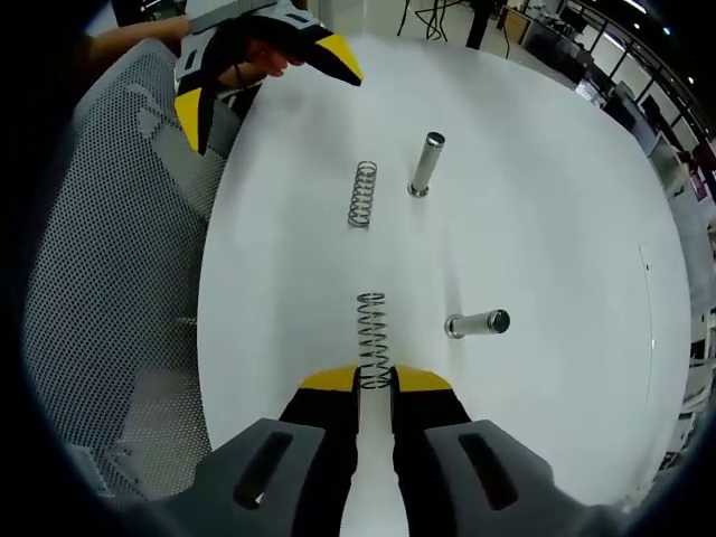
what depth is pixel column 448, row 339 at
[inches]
Roughly 5.9 in.
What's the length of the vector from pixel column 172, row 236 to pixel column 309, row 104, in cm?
Roughly 20.4 cm.
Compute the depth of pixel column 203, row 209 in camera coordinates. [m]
Roughly 0.213 m.
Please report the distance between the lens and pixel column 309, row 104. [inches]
Roughly 8.6 in.
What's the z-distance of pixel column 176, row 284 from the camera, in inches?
Roughly 6.8 in.
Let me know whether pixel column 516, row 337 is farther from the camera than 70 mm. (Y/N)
Y.
